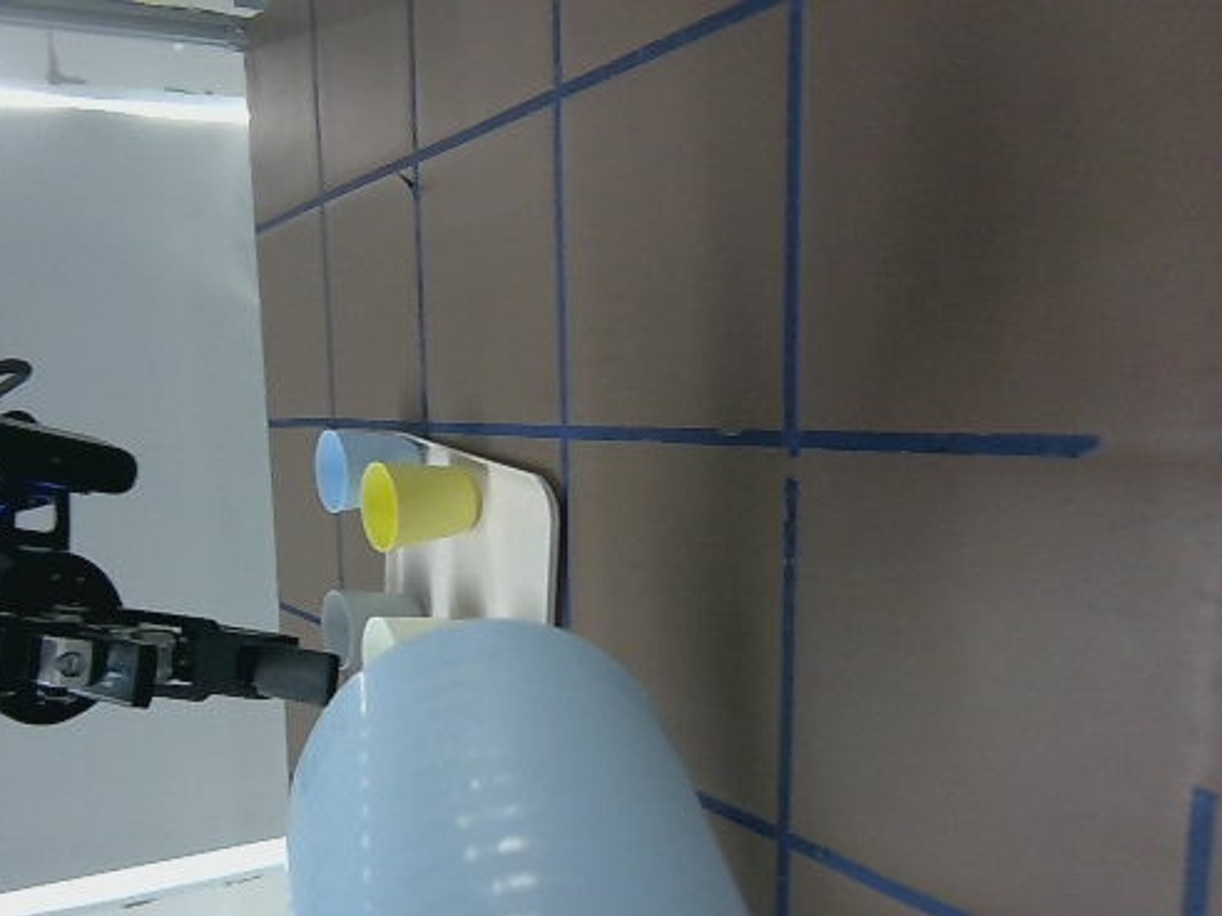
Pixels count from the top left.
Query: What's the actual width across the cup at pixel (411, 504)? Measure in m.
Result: 0.064
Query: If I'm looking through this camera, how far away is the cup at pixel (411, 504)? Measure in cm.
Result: 97.5
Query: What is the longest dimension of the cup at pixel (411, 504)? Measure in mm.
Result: 102
